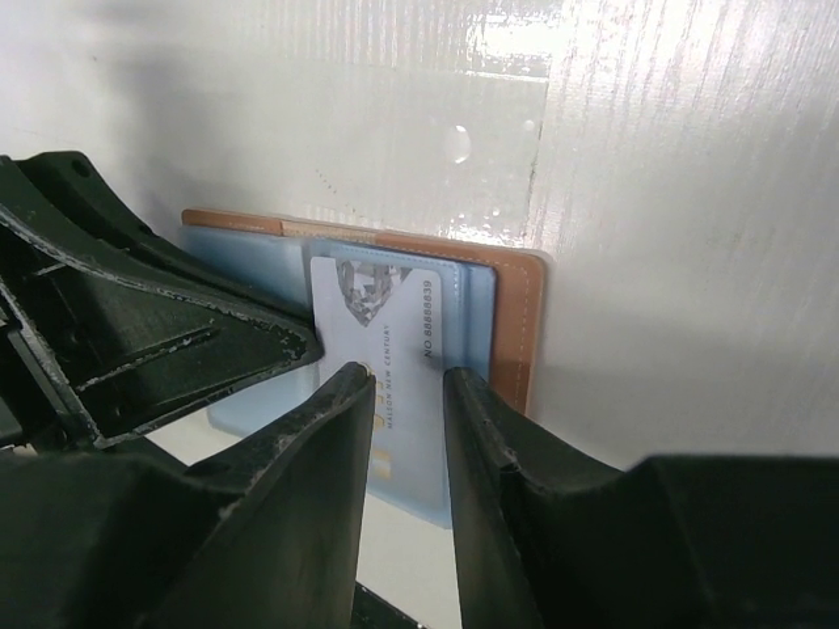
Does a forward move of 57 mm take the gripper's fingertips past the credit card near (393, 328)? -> Yes.
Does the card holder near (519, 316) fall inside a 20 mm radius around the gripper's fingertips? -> No.
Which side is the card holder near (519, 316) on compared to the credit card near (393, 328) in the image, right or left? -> Right.
